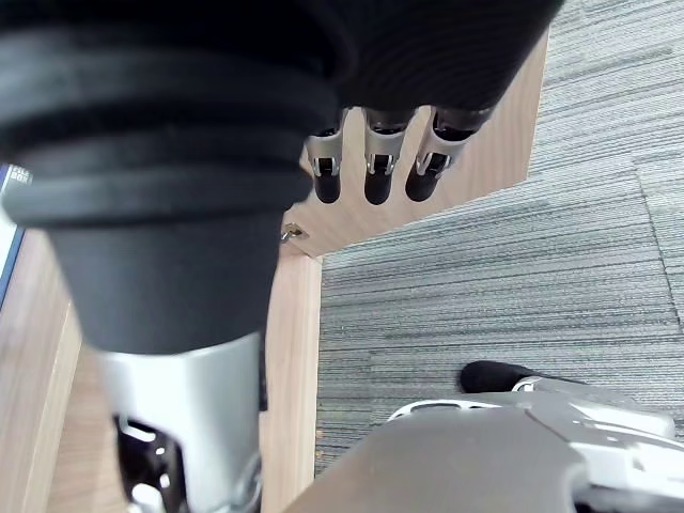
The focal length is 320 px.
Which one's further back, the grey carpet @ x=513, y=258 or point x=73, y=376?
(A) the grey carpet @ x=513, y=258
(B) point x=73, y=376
A
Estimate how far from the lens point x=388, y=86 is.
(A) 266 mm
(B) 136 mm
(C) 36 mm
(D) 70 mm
D
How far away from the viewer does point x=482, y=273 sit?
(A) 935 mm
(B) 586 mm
B
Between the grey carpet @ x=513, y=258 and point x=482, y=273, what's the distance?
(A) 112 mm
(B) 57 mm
B
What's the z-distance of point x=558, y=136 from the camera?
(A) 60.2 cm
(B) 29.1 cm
A
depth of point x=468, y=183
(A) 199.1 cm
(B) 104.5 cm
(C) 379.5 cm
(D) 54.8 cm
D
